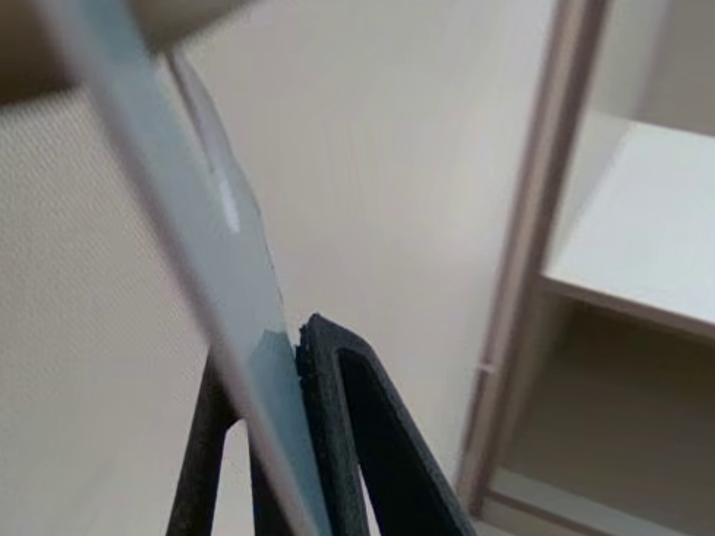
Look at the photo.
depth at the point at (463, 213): 32.6in
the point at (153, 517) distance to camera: 14.9in
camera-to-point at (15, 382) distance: 10.5in
